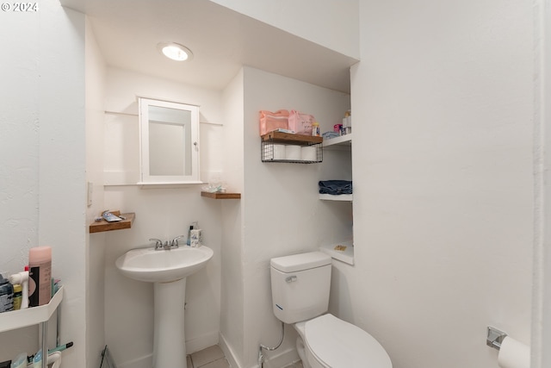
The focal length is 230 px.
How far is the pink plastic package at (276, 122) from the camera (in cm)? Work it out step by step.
Edges: (259, 122), (288, 122)
Real span ~ 19.7 cm
Span in the image = 288 - 259 = 29 px
Depth = focal length * real span / span in the image = 230 * 19.7 / 29 = 156.2 cm
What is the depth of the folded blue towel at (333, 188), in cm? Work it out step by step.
Edges: (318, 187), (352, 187)
Real span ~ 25.2 cm
Span in the image = 352 - 318 = 34 px
Depth = focal length * real span / span in the image = 230 * 25.2 / 34 = 170.5 cm
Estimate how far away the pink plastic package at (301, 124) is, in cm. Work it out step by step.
Edges: (288, 118), (313, 125)
Real span ~ 17.6 cm
Span in the image = sqrt((313 - 288)**2 + (125 - 118)**2) = 26 px
Depth = focal length * real span / span in the image = 230 * 17.6 / 26 = 155.7 cm
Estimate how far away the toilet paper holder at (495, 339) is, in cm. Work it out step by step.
Edges: (487, 326), (507, 335)
Real span ~ 8.5 cm
Span in the image = sqrt((507 - 487)**2 + (335 - 326)**2) = 22 px
Depth = focal length * real span / span in the image = 230 * 8.5 / 22 = 88.9 cm
